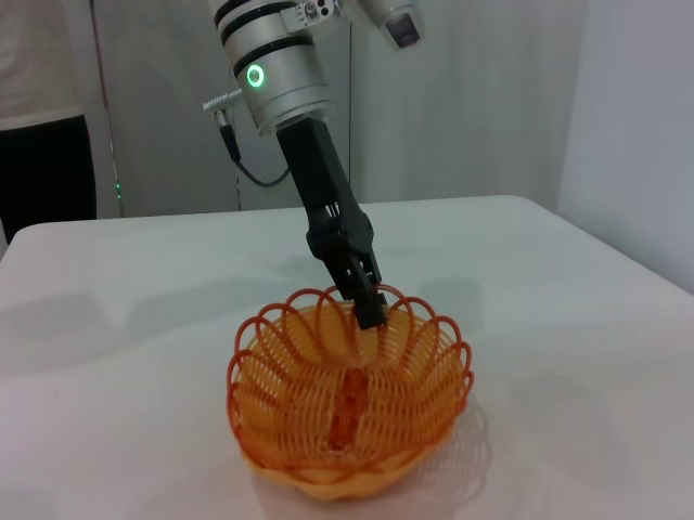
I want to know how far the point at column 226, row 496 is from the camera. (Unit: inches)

The distance between the lens and the point at column 226, row 496 is 13.8 inches.

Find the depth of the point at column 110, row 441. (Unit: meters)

Measured from the camera, the point at column 110, row 441 is 0.386 meters away.

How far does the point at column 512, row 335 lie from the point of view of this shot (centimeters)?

The point at column 512, row 335 is at a depth of 52.2 centimeters.

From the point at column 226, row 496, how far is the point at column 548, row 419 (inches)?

Going straight from the point at column 226, row 496 to the point at column 548, row 419 covers 8.2 inches.

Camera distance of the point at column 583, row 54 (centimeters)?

Along the camera's viewing axis, the point at column 583, row 54 is 77.4 centimeters out.

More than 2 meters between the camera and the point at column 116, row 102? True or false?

False.

